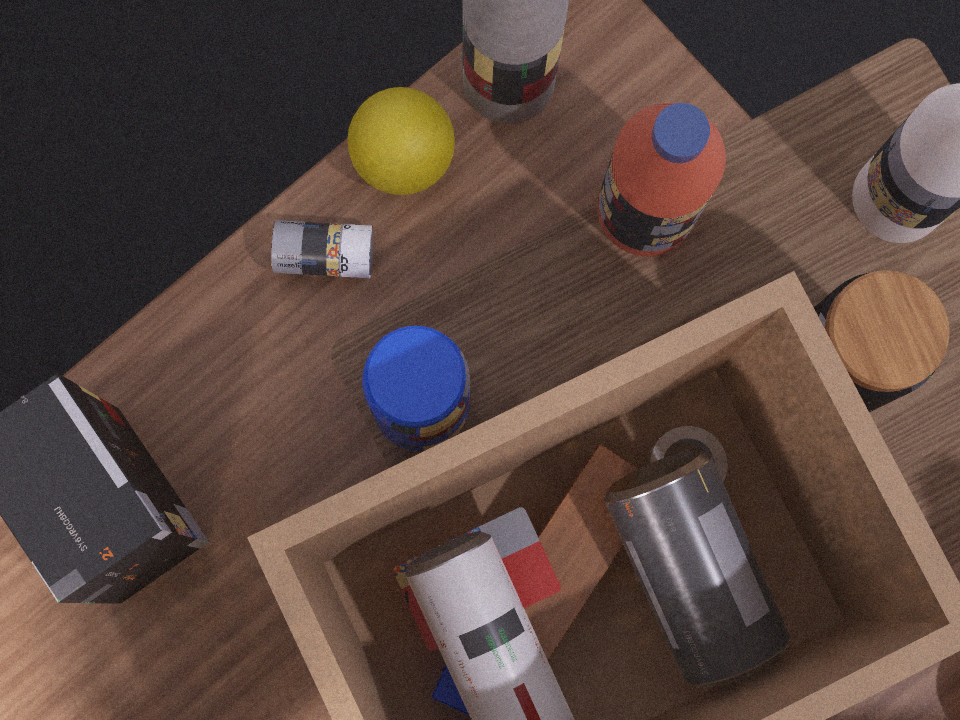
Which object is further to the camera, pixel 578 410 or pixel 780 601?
pixel 780 601

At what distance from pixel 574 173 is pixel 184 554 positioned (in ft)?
1.126

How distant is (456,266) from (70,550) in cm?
31.5

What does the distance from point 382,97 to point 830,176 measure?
0.962 feet

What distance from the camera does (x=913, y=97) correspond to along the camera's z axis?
1.046 metres

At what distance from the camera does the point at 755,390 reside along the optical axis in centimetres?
93.7

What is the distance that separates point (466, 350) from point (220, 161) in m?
1.072

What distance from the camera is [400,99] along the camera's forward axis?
38.56 inches

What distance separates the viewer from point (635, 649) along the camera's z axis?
0.988m

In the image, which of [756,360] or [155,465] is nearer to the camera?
[756,360]

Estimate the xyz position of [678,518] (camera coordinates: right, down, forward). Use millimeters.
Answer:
(109, 87, 886)

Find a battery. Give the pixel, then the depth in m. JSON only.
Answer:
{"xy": [322, 249], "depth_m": 0.994}

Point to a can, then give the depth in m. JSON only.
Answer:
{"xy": [697, 569], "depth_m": 0.888}

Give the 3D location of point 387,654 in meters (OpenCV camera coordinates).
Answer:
(-0.057, 0.180, 0.986)

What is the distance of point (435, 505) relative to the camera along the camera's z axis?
0.979 m

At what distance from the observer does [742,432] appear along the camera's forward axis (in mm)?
1009

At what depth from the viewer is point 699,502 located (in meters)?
0.888

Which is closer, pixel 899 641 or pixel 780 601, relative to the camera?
pixel 899 641

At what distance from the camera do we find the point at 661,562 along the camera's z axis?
89.3cm
